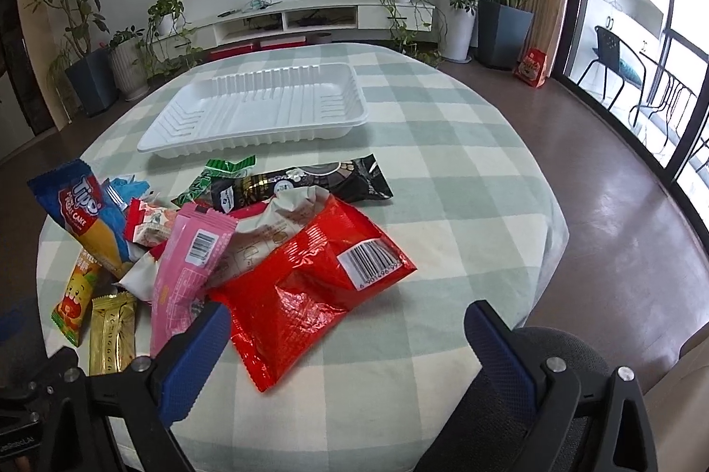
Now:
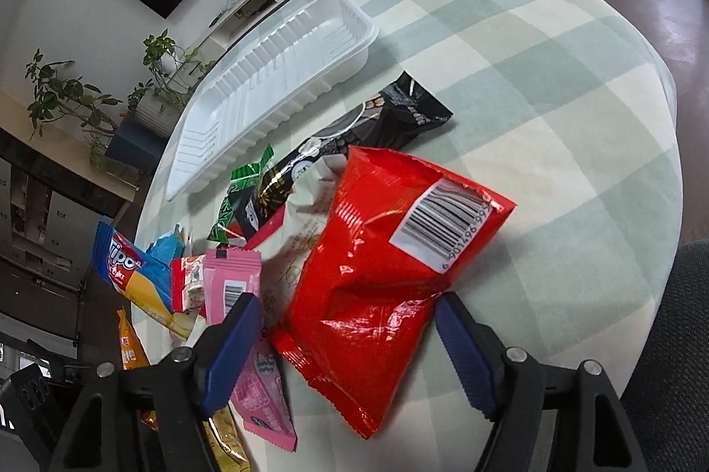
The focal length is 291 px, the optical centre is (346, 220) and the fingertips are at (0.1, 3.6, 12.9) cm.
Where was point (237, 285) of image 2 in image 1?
[210, 235]
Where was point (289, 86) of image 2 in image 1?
[279, 120]
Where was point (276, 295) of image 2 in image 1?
[229, 262]
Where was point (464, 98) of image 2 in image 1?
[404, 190]
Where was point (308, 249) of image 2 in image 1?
[273, 239]
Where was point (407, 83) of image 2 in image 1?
[371, 163]
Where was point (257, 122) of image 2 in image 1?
[248, 133]
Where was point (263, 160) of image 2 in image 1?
[241, 164]
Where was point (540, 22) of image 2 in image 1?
[479, 163]
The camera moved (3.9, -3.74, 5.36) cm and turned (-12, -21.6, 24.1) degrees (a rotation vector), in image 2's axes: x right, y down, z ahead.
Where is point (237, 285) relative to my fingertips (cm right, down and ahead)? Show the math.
In image 1: (210, 235)
Lens distortion: small
Corrected for the turn = (210, 235) rotated by (12, 21.6, -24.1) degrees = (330, 204)
Shift in x = 330 − 237 = 93 px
Pixels from centre = 330 − 346 = -16 px
Depth = (focal length × move right − pixels from centre × move ahead) / shift = (291 × 3.9 − (-16) × 5.36) / 93 = (1134.9 − (-85.76)) / 93 = 1220.66 / 93 = 13.1 cm
Right of the camera ≈ -5.2 cm
Down from the camera ≈ 3.1 cm
From the fingertips = (right, down, depth) − fingertips = (-5.2, 3.1, 13.1) − (0.1, 3.6, 12.9) = (-5.3, -0.5, 0.2) cm
Would the fingertips close on that exact spot? no
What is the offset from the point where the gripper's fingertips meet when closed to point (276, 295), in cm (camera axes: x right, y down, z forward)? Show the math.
In image 1: (229, 262)
Lens distortion: small
Corrected for the turn = (229, 262) rotated by (12, 21.6, -24.1) degrees = (355, 220)
Shift in x = 355 − 276 = 79 px
Pixels from centre = 355 − 346 = 9 px
Depth = (focal length × move right − pixels from centre × move ahead) / shift = (291 × 3.9 − 9 × 5.36) / 79 = (1134.9 − 48.24) / 79 = 1086.66 / 79 = 13.8 cm
Right of the camera ≈ -3.4 cm
Down from the camera ≈ 3.7 cm
From the fingertips = (right, down, depth) − fingertips = (-3.4, 3.7, 13.8) − (0.1, 3.6, 12.9) = (-3.5, 0.1, 0.9) cm
Would the fingertips close on that exact spot? maybe
